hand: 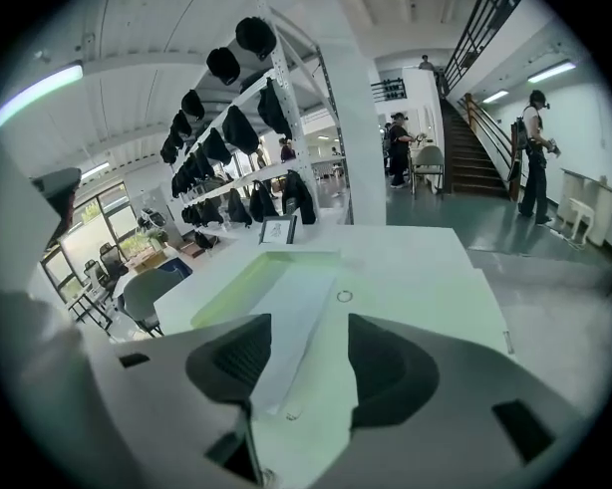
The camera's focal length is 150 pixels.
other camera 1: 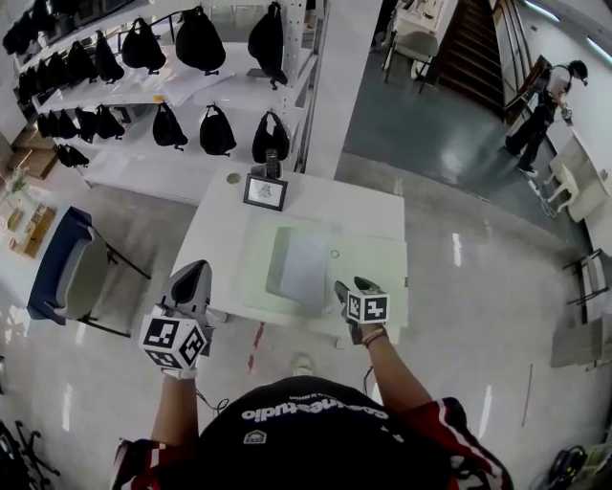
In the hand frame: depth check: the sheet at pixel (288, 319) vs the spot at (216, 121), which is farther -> spot at (216, 121)
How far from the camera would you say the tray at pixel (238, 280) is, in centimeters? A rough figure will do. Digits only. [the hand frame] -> 32
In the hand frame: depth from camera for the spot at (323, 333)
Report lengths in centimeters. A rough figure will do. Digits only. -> 21
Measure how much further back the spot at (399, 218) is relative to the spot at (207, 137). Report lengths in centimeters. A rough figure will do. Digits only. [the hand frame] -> 91
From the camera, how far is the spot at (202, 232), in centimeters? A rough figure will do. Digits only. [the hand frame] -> 166
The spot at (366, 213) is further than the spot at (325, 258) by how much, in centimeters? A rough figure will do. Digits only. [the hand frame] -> 69
